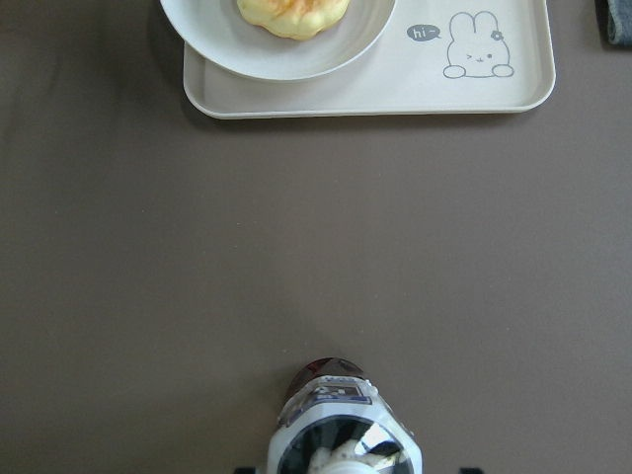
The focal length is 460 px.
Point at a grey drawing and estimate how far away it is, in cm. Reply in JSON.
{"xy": [474, 53], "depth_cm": 39.0}
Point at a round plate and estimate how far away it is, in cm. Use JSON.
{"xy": [207, 29], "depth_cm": 38.0}
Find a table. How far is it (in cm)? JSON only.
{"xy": [149, 295], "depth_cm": 35.5}
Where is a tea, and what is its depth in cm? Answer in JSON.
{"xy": [340, 434], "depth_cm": 16.9}
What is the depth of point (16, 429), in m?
0.338
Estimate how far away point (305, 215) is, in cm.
36.7
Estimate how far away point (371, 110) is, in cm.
37.4
